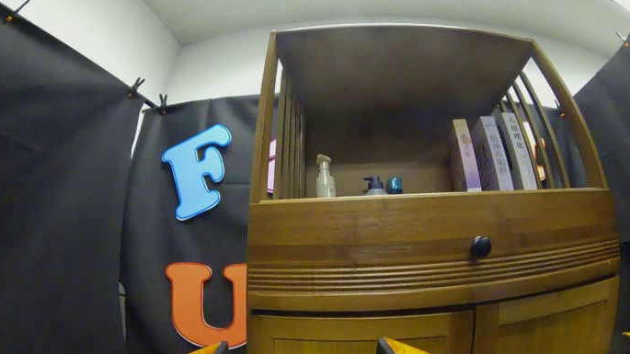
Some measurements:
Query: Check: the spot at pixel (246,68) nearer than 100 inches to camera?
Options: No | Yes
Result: Yes
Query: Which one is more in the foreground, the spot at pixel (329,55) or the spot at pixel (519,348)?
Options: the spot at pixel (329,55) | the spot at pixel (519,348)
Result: the spot at pixel (519,348)
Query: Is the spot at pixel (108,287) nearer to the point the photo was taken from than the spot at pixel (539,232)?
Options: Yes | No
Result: No
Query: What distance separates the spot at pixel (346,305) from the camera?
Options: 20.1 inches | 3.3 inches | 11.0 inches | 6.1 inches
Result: 11.0 inches
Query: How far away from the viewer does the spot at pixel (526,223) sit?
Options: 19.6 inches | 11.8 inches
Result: 11.8 inches
